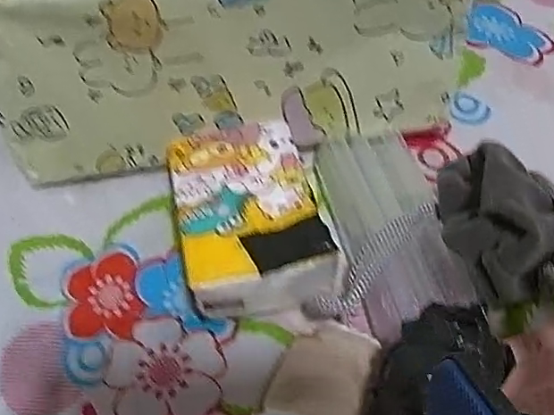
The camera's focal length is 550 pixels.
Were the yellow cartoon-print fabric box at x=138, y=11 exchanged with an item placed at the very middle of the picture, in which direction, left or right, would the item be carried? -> left
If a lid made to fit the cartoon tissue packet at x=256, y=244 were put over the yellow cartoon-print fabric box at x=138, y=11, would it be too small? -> yes
